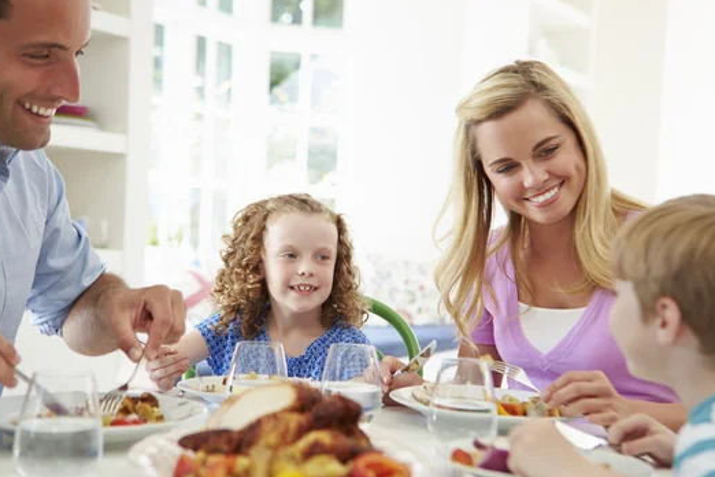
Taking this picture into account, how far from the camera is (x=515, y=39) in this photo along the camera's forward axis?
6.02 m

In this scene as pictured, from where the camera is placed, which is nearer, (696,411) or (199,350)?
(696,411)

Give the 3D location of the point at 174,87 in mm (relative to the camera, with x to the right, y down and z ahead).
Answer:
(-1089, -901, 5190)

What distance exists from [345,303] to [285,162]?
3.91m

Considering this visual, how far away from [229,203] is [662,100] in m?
3.61

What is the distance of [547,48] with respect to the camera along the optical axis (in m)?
6.69

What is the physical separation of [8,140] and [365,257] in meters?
4.45

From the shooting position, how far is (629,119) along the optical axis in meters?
7.07

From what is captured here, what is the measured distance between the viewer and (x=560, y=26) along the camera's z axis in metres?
7.04

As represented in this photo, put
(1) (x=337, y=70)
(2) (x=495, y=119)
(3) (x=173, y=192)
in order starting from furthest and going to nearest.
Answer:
(1) (x=337, y=70) > (3) (x=173, y=192) > (2) (x=495, y=119)

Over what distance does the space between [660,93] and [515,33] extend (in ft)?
5.41

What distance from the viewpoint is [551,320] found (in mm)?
2060

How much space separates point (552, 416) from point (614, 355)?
2.08 feet

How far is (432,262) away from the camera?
19.8 ft

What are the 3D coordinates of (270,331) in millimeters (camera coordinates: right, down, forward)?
(-233, 248, 2344)

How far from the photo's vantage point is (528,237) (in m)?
2.26

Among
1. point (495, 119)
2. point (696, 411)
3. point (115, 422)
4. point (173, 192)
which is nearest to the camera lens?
point (696, 411)

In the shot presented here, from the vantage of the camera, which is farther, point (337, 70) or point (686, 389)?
point (337, 70)

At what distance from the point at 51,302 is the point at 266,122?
166 inches

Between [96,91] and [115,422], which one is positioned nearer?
[115,422]

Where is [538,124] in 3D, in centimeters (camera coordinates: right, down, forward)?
(41, -26, 199)

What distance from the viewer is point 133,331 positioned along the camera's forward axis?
1541 mm

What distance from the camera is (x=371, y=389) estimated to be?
4.11 feet
